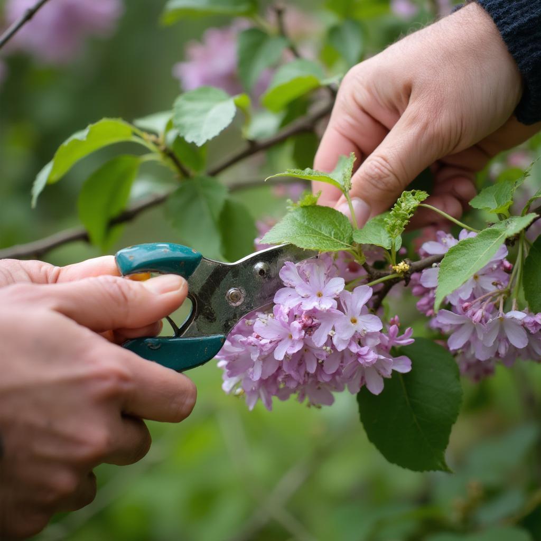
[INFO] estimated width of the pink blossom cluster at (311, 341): 63 mm
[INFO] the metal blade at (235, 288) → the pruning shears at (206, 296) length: 14 mm
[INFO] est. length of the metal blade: 73 mm
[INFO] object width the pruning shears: 49 mm
